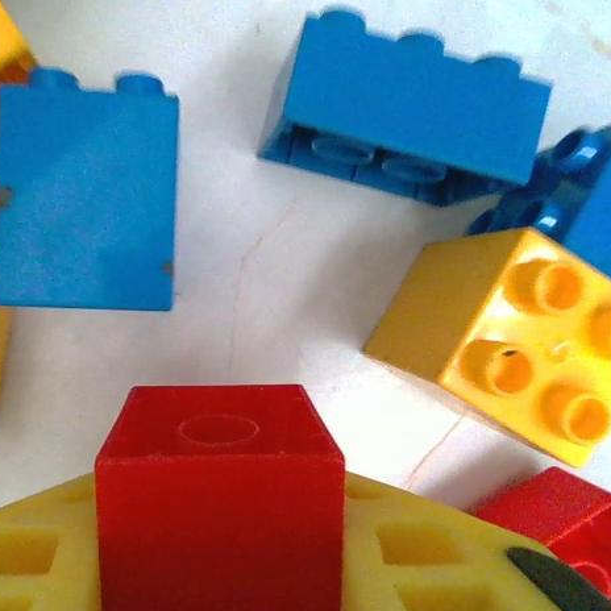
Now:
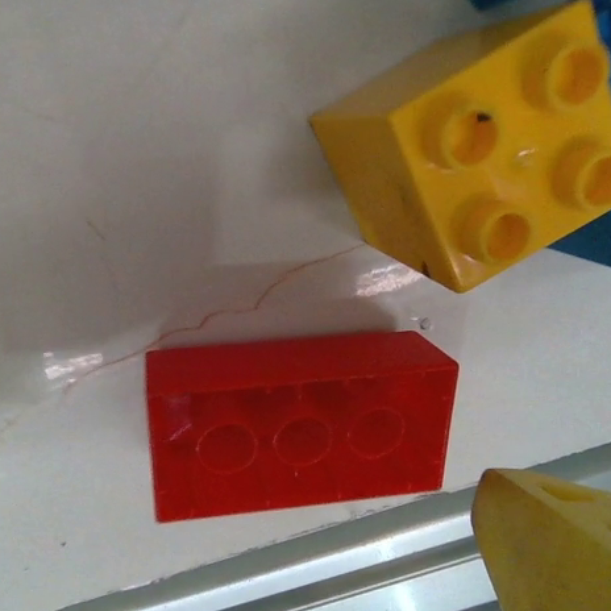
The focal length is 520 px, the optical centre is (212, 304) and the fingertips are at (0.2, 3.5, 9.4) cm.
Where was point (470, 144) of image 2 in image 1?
[510, 373]
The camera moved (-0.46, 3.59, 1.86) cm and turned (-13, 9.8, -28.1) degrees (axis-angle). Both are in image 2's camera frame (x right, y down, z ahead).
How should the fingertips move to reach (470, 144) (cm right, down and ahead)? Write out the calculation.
Match in image 1: (510, 373)
Lens distortion: small
With the camera's turn undone = (510, 373) rotated by (13, -9.8, 28.1) degrees = (365, 357)
Disparity in y = 357 - 144 = 213 px
Pixels from centre = 357 - 304 = 53 px
Depth = (focal length * move down - pixels from centre * move ahead) / disparity = (520 * 3.59 - 53 * 1.86) / 213 = (1866.8 - 98.58) / 213 = 1768.22 / 213 = 8.3 cm
Right of the camera = (x - centre x) * depth / focal length = (470 - 212) * 8.3 / 520 = 4.1 cm
Down from the camera = (y - centre y) * depth / focal length = (144 - 304) * 8.3 / 520 = -2.6 cm
From the fingertips = (right, down, depth) - fingertips = (4.1, -2.6, 8.3) - (0.2, 3.5, 9.4) = (3.9, -6.1, -1.1) cm
Between the fingers? no
